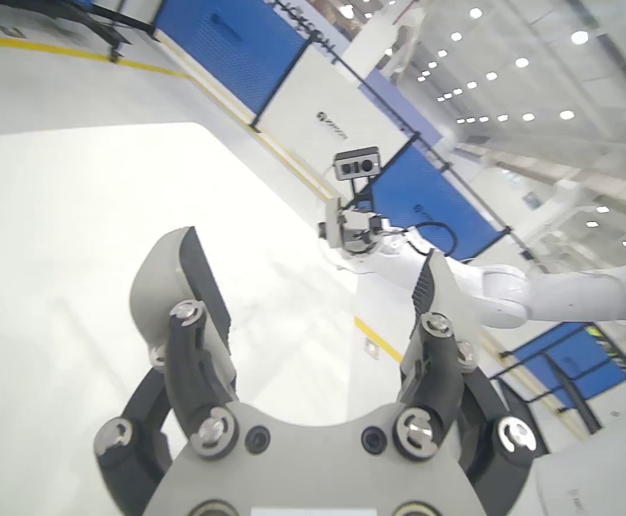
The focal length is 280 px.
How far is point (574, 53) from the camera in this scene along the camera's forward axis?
2891 millimetres

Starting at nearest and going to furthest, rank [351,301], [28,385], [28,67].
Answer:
[28,385] < [351,301] < [28,67]

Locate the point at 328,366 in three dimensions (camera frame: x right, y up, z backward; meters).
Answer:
(0.026, -0.183, -0.473)

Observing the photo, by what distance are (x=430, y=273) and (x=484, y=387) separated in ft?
0.145

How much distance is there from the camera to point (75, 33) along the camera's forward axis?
1.816m

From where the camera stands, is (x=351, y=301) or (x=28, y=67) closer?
(x=351, y=301)

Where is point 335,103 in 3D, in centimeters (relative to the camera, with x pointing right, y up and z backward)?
(20.9, 147.1, -256.9)

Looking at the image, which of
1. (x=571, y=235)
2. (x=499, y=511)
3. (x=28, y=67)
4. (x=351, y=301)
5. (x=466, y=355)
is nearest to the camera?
(x=499, y=511)

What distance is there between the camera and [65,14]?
5.733ft

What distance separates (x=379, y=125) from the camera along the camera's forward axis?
2553mm

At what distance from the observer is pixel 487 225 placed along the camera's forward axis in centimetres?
258.2

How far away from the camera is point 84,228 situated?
320mm

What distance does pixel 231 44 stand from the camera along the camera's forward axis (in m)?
2.564

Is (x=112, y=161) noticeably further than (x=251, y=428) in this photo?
Yes

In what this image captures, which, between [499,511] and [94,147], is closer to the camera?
[499,511]

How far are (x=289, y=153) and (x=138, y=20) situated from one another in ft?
6.596

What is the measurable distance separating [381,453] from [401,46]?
5.981 m

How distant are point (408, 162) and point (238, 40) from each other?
6.566ft

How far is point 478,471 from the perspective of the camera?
0.066 meters

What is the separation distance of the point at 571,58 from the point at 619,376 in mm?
3737

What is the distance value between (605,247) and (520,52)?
10.033 ft

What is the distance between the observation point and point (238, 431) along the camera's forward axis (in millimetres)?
64

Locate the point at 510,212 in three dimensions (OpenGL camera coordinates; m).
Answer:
(3.393, 0.780, -4.560)
